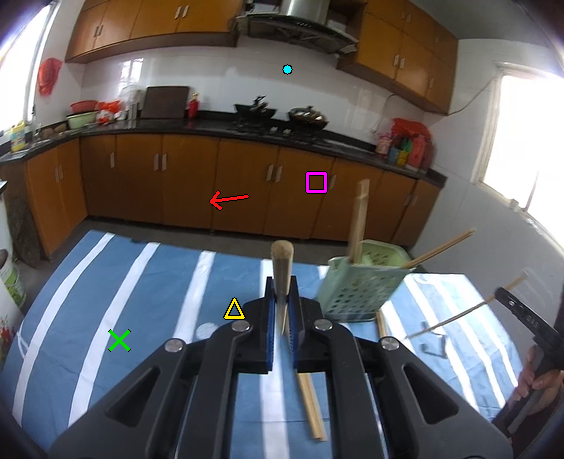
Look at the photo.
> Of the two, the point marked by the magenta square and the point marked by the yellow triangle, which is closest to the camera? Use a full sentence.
Depth-wise, of the point marked by the magenta square and the point marked by the yellow triangle, the nearer is the point marked by the yellow triangle.
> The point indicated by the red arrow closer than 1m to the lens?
no
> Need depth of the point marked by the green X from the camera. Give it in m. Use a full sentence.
From where the picture was taken, the point marked by the green X is about 0.23m away.
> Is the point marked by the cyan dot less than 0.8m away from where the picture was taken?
no
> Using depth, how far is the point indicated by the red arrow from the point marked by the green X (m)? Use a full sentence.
As the crow flies, the point indicated by the red arrow to the point marked by the green X is 1.27m.
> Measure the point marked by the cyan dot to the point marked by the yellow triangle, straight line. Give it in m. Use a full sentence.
From the point marked by the cyan dot to the point marked by the yellow triangle it is 1.86m.
